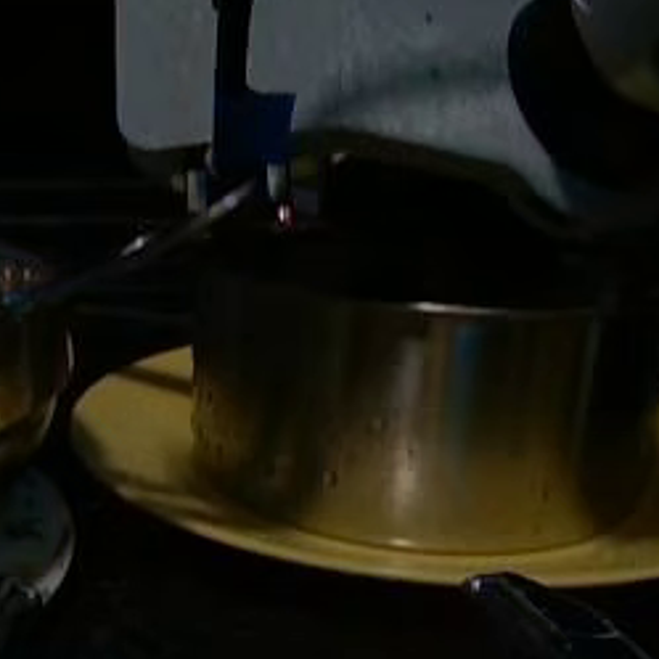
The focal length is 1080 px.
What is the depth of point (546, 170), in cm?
24.1
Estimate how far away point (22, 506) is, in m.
0.299
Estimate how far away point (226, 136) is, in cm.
23.1
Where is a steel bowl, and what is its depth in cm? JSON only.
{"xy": [371, 414], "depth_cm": 27.6}
